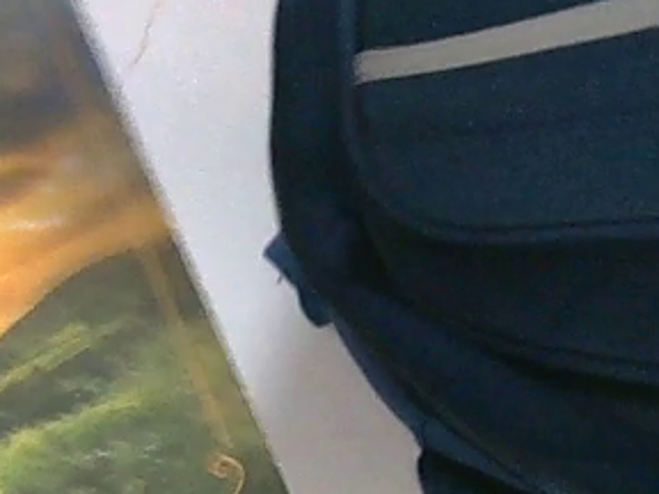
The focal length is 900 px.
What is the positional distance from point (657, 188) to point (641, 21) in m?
0.042

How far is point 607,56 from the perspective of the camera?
0.748 ft

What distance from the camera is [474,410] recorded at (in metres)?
0.226

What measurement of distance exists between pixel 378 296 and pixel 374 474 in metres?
0.086

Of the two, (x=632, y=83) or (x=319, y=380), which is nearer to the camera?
(x=632, y=83)

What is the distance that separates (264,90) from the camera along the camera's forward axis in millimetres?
387

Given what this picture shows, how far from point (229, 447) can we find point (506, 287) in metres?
0.112

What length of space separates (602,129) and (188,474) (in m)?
0.132

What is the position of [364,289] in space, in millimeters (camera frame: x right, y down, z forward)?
(10, 13, 267)

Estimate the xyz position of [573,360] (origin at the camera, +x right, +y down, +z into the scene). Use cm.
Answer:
(6.2, 2.9, 23.0)

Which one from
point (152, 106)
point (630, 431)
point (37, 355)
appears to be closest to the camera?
point (37, 355)

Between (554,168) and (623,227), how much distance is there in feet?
0.083

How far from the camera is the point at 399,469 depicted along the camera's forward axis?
312mm

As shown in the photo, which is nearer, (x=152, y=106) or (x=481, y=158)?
(x=481, y=158)

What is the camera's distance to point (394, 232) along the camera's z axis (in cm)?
27.4

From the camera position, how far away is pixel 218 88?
405 millimetres

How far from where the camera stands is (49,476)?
0.155m

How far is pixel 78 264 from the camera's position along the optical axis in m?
0.164

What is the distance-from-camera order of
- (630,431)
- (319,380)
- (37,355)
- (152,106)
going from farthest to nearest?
(152,106)
(319,380)
(630,431)
(37,355)

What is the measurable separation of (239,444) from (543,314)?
0.109 m

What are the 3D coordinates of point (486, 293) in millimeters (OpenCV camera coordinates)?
(43, 13, 250)

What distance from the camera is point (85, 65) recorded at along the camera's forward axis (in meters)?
0.173
